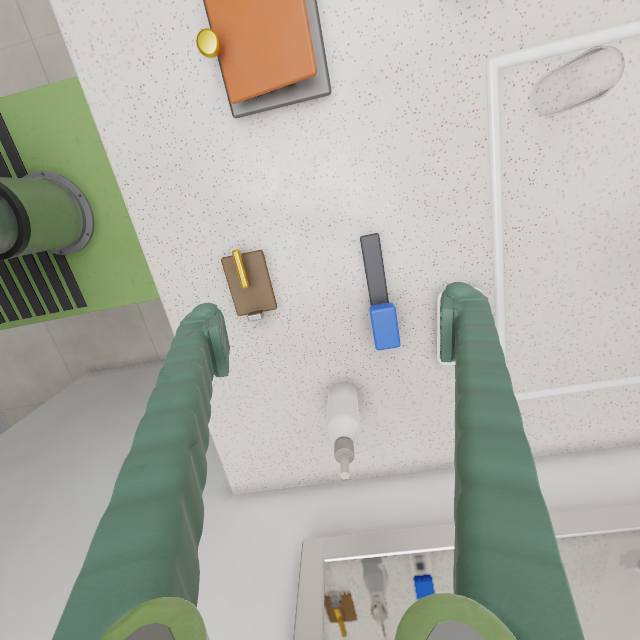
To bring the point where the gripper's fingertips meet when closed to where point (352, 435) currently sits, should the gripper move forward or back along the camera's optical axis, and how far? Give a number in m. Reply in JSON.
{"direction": "forward", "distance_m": 0.269}

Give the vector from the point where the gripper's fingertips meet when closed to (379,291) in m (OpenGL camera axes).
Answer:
(0.086, 0.046, -0.309)

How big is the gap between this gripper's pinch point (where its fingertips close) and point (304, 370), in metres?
0.389

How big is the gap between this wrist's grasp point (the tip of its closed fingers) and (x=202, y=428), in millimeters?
121

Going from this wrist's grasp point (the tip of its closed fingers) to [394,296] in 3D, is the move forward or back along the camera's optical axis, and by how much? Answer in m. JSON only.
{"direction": "forward", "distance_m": 0.323}

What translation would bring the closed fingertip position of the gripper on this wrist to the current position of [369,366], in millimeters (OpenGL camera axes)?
(79, -81, -368)

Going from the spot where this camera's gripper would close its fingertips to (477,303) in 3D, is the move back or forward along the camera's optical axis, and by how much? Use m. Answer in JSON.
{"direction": "back", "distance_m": 0.040}

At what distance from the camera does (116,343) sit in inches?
61.09

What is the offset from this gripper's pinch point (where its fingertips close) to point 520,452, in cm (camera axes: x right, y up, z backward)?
(4.2, -3.2, 14.8)

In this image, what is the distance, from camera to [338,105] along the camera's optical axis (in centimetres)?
46.9

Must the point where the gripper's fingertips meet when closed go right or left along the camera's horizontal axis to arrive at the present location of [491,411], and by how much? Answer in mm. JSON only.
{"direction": "right", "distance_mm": 43}

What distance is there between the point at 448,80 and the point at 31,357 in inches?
76.97

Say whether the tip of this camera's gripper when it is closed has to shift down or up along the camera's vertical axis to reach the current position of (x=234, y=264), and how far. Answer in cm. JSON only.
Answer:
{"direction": "up", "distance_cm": 8.8}

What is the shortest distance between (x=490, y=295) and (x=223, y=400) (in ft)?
1.634

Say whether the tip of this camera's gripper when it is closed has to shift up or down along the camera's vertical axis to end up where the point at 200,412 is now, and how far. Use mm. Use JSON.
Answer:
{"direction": "down", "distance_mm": 35}

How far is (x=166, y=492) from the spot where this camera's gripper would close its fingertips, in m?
0.160

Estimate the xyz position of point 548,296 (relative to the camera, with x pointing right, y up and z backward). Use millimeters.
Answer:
(363, 37, -546)

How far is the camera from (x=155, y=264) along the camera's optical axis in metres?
0.556

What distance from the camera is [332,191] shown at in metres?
0.506

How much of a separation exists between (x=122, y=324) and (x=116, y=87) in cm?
124.9
